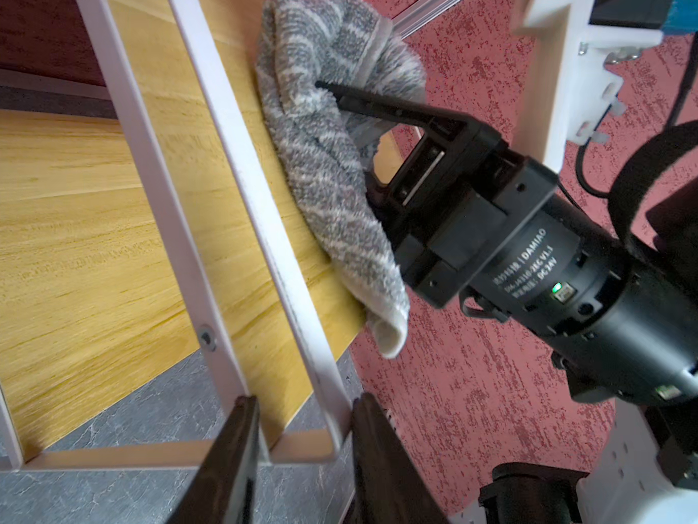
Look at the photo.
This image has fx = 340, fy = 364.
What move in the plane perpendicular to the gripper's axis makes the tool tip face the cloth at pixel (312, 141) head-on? 0.3 cm to the right, then 4.8 cm up
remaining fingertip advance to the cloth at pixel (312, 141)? 8.6 cm
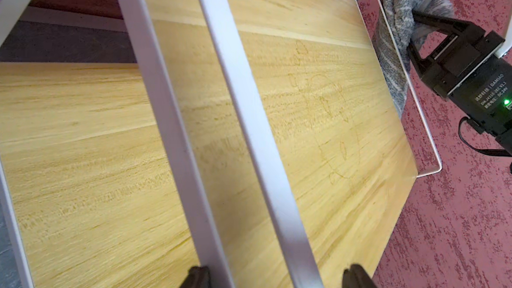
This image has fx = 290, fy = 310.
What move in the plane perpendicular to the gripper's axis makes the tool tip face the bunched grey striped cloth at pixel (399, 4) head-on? 13.4 cm to the right, then 4.4 cm up
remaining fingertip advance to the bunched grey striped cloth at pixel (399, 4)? 27.1 cm
